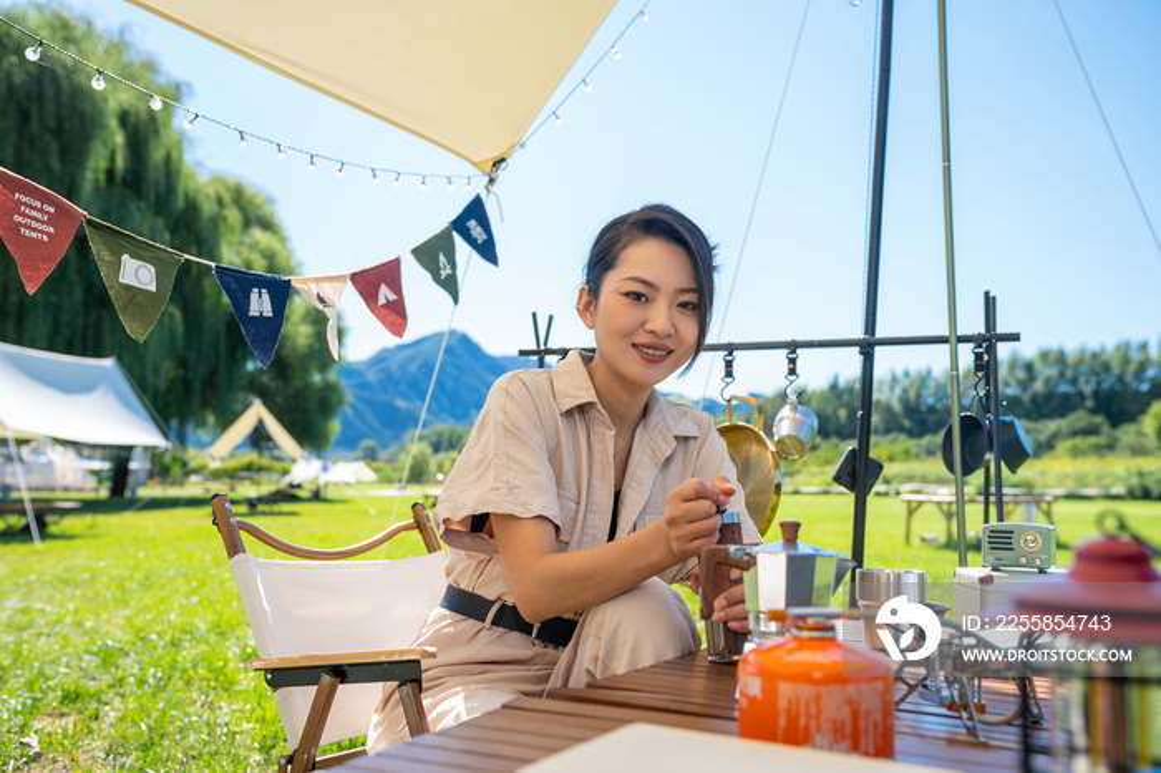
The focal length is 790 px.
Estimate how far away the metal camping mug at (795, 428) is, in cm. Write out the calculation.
Opposite edges: (795, 397), (795, 460)
Real size ≈ 18.5 cm
Size in pixels = 460 − 397 = 63 px
Depth = focal length × real size ÷ size in pixels = 790 × 18.5 ÷ 63 = 232.0 cm
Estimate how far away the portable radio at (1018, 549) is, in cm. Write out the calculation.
Opposite edges: (982, 545), (1056, 547)
Real size ≈ 10.2 cm
Size in pixels = √((1056 − 982)² + (547 − 545)²) = 74 px
Depth = focal length × real size ÷ size in pixels = 790 × 10.2 ÷ 74 = 108.9 cm
